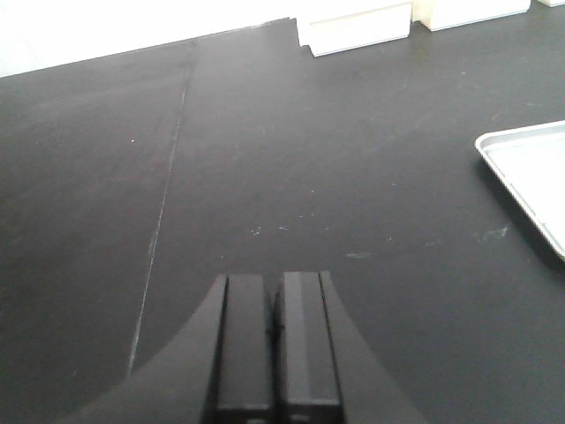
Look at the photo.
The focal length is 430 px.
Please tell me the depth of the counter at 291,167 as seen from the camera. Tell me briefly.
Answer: 15.4 in, roughly.
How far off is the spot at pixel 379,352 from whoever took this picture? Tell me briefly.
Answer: Approximately 9.5 in.
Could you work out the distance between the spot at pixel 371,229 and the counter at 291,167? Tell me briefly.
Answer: Roughly 4.2 in.
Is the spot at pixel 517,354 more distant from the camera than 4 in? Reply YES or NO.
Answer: YES.
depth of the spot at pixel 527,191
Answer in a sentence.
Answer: It's 12.3 in away.
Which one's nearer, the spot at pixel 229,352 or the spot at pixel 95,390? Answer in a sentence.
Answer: The spot at pixel 229,352 is closest.
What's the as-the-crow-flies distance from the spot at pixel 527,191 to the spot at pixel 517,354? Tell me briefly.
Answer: Estimated: 5.2 in.
